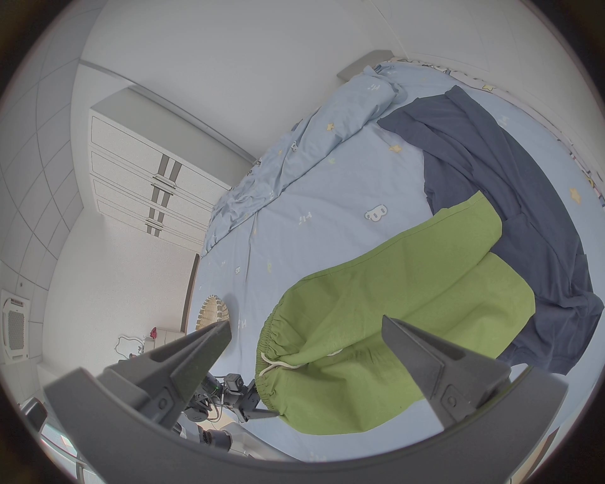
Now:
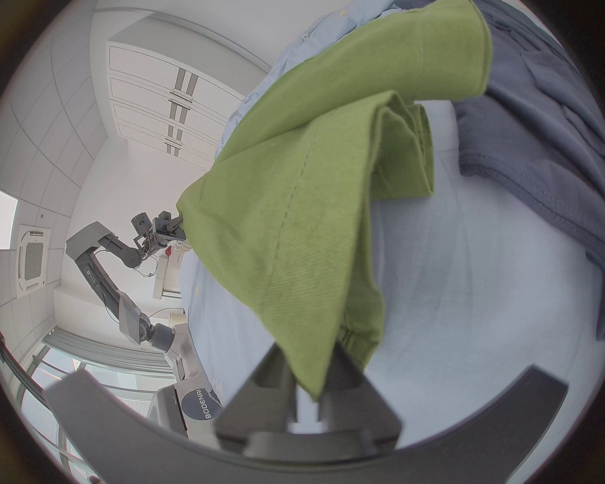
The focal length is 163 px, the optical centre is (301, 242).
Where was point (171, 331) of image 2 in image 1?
[224, 434]
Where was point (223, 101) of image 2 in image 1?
[207, 188]
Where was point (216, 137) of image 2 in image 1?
[199, 220]
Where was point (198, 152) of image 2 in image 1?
[180, 233]
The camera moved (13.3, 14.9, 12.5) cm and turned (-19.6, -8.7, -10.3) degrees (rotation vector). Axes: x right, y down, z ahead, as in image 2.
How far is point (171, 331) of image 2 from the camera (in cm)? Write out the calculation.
In image 1: (224, 434)
Lens distortion: too large to triangulate
Depth ~ 39.4 cm
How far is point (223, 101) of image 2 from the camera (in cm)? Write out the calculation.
In image 1: (207, 188)
Lens distortion: too large to triangulate
Depth ~ 101.4 cm
